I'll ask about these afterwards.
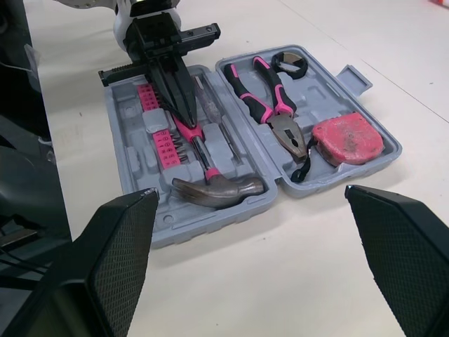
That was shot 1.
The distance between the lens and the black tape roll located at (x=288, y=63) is 13.8 inches.
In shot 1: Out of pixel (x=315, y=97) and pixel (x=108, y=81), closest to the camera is pixel (x=108, y=81).
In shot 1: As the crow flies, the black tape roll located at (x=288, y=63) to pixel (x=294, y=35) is 3.9 inches.
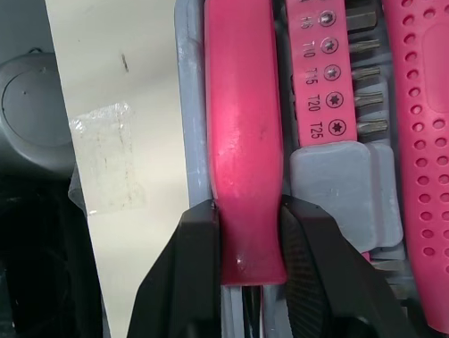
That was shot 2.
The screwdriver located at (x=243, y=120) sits 3.6 inches from the camera.
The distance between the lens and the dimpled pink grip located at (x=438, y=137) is 3.5 inches.
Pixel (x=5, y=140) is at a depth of 9.1 inches.
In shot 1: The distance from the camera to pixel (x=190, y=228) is 8.2 inches.
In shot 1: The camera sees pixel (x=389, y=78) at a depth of 13.9 inches.
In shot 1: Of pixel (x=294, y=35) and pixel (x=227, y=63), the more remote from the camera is pixel (x=294, y=35).
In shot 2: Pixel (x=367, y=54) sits 4.0 inches from the camera.
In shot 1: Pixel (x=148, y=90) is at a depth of 12.1 inches.
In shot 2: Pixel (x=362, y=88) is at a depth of 4.0 inches.
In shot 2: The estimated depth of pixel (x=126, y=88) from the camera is 5.6 inches.
